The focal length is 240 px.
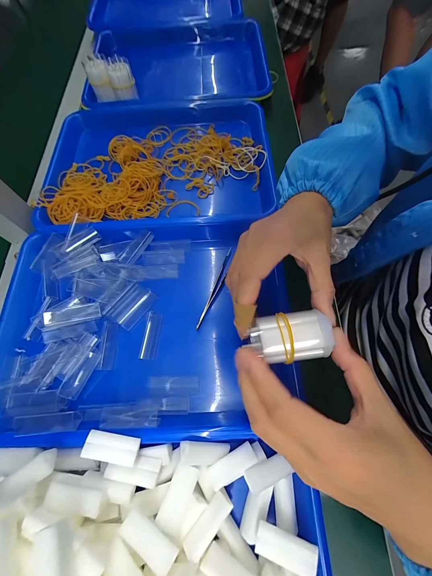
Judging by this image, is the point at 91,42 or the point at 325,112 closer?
the point at 91,42

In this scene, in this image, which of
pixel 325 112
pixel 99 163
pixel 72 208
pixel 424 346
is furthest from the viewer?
pixel 325 112

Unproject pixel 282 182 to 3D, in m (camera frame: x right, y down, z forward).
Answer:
(0.073, -0.117, 0.267)

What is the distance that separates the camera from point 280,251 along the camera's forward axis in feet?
0.630

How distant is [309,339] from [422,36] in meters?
1.690

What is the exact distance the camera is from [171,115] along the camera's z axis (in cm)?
40.5

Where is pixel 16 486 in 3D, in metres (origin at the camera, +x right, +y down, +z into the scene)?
(-0.159, 0.158, 0.192)

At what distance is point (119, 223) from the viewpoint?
1.027ft

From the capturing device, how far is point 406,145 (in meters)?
0.256

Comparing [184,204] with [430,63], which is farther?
[184,204]

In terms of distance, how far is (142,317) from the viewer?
0.293m

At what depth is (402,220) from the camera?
8.44 inches

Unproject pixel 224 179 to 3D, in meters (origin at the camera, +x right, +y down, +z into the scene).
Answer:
(0.013, -0.165, 0.366)

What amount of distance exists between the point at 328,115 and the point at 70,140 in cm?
160.0

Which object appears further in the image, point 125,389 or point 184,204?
point 184,204

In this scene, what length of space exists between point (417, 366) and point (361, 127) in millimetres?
241

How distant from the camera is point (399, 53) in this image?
1076 millimetres

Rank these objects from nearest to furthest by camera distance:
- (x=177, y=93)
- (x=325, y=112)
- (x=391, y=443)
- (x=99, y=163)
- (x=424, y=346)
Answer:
1. (x=391, y=443)
2. (x=424, y=346)
3. (x=99, y=163)
4. (x=177, y=93)
5. (x=325, y=112)

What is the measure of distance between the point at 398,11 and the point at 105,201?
4.550ft

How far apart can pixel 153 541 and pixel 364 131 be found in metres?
0.413

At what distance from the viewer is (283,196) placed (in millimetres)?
265

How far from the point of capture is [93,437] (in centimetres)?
21.4

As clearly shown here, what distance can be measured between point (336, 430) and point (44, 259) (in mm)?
336
